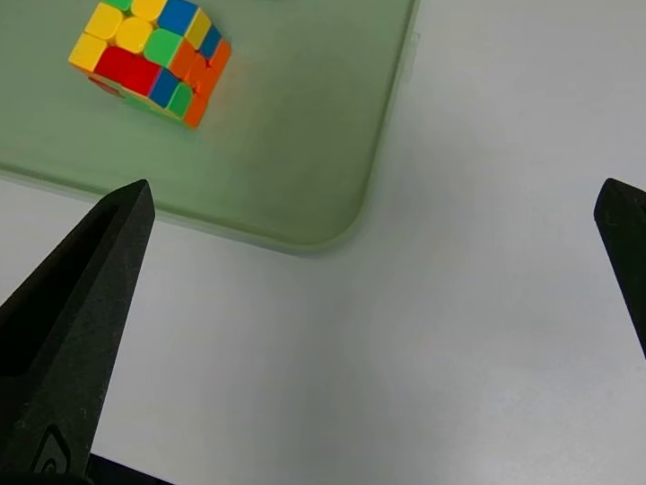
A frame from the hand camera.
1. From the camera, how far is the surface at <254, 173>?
Roughly 33.7 centimeters.
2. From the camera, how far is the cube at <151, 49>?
Roughly 29.6 centimeters.
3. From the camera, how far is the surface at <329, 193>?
Roughly 32.8 centimeters.
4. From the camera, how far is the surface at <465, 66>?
Roughly 32.4 centimeters.
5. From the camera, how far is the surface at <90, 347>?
Roughly 8.9 centimeters.
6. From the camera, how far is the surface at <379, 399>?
Roughly 31.1 centimeters.
